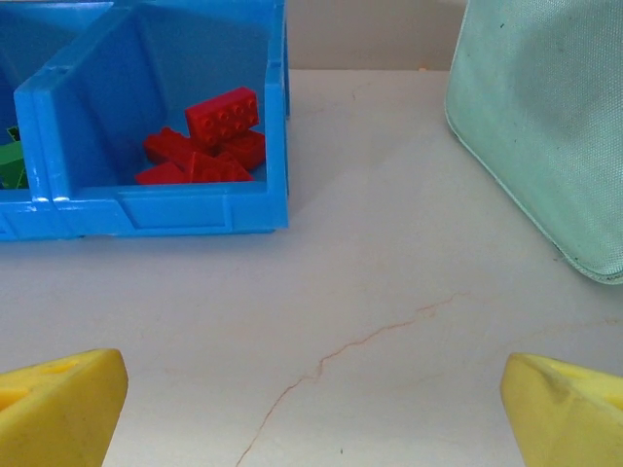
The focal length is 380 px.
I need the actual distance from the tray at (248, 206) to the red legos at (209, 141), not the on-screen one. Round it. 4 inches
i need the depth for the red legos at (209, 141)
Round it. 13 inches
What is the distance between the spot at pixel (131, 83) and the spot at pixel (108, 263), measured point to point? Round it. 7 inches
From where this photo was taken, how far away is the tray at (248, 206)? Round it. 10 inches
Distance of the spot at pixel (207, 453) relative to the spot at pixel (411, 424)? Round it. 4 inches
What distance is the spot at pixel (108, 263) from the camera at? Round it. 11 inches
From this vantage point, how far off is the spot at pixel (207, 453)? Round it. 8 inches
